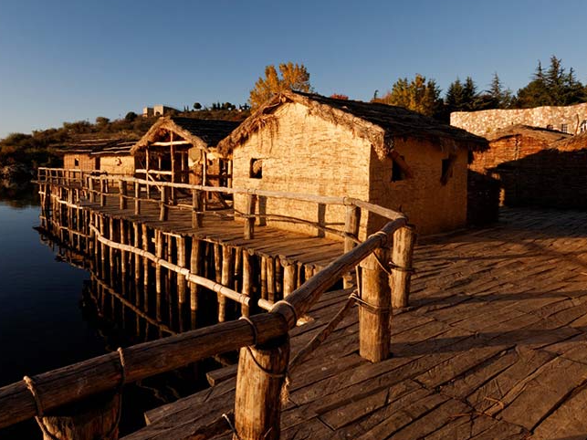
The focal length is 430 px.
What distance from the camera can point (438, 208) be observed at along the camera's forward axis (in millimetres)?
12360

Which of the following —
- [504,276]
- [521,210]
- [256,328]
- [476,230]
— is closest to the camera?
[256,328]

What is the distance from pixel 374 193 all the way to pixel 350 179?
654 millimetres

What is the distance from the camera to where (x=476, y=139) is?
13.4 meters

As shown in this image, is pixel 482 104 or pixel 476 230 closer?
pixel 476 230

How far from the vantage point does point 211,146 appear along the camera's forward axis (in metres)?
15.9

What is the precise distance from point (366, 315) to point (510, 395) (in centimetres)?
135

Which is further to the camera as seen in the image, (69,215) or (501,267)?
(69,215)

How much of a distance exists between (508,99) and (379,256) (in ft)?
158

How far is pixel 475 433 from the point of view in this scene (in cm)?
351

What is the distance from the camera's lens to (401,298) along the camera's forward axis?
20.0ft

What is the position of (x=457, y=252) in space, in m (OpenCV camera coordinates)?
(3.48, 0.70, 9.93)

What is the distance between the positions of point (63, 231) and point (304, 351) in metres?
23.0

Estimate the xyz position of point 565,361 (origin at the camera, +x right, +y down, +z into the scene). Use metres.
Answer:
(2.71, 1.42, 4.81)

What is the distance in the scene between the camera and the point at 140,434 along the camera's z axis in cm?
323

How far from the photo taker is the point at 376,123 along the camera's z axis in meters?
9.88

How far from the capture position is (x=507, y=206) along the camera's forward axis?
68.0ft

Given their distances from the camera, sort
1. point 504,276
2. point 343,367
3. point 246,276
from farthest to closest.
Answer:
point 246,276 → point 504,276 → point 343,367

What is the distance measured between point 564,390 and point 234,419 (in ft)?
10.5

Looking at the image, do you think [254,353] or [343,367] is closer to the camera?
[254,353]

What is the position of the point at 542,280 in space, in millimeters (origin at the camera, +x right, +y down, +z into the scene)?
(4099, 1011, 7885)

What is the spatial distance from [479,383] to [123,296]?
1263 centimetres

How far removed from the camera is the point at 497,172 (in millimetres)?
21406
